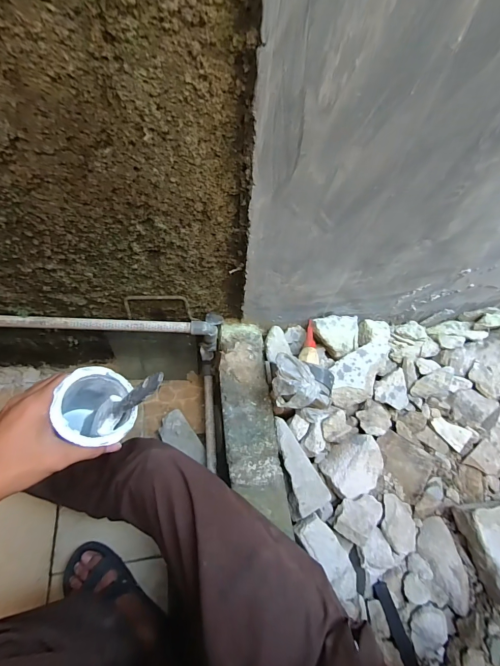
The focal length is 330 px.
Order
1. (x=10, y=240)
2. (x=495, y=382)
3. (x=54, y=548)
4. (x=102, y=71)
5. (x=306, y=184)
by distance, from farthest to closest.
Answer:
(x=495, y=382)
(x=54, y=548)
(x=10, y=240)
(x=306, y=184)
(x=102, y=71)

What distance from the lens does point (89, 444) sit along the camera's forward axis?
0.366 metres

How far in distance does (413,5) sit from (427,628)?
0.856m

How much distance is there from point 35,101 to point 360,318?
2.356 ft

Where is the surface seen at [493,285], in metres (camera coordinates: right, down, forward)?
(0.560, -0.109, 0.752)

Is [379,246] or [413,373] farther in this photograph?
[413,373]

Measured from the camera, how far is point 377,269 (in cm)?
63.4

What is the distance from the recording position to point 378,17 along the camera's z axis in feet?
0.972

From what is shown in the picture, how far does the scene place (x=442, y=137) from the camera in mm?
405

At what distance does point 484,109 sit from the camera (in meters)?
0.383

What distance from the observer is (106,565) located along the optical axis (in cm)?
66.7

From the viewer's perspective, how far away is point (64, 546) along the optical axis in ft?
2.362

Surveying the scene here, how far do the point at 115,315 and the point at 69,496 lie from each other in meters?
0.368

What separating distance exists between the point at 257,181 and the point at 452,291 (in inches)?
22.03

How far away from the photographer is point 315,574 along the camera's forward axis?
520 millimetres

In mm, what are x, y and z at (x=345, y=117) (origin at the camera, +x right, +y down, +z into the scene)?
(109, -245, 372)

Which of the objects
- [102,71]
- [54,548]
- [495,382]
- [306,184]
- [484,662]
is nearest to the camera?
[102,71]

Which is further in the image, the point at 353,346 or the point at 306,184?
the point at 353,346

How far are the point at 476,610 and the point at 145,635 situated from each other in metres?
0.591

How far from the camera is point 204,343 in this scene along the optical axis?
2.450 feet

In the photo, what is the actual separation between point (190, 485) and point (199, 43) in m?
0.561

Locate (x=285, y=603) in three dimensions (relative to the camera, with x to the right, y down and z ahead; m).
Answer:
(0.049, 0.372, 0.446)
